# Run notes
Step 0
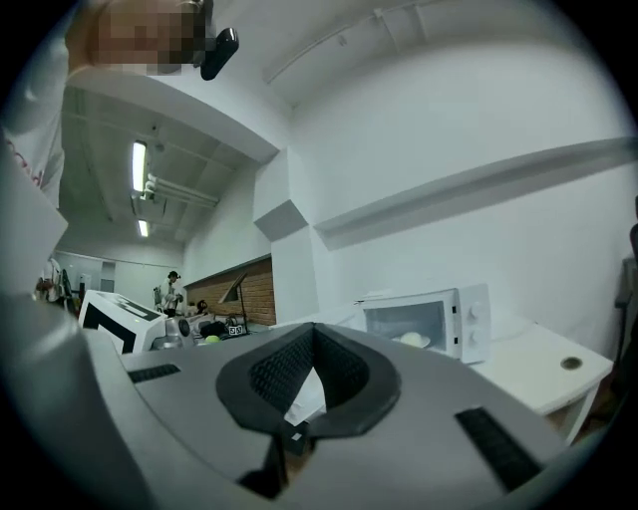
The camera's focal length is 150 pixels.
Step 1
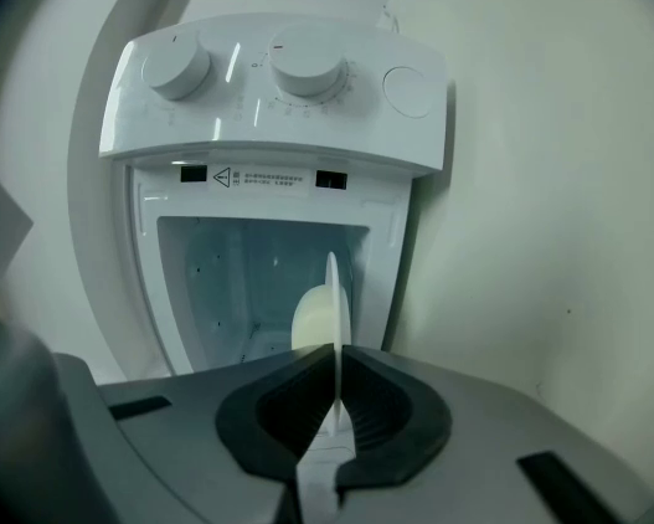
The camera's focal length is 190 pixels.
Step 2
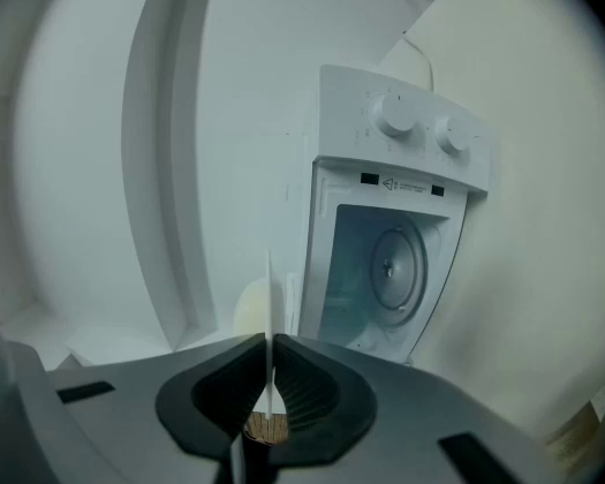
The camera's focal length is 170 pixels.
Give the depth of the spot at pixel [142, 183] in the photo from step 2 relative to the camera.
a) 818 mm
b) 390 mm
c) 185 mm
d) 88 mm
b) 390 mm
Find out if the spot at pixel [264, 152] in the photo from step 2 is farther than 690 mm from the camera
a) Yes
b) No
b) No
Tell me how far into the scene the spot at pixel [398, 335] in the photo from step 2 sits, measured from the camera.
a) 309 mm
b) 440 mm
a) 309 mm
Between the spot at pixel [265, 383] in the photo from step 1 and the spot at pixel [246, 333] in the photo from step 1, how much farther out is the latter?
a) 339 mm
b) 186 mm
a) 339 mm
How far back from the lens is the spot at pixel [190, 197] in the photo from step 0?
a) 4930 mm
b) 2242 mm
b) 2242 mm
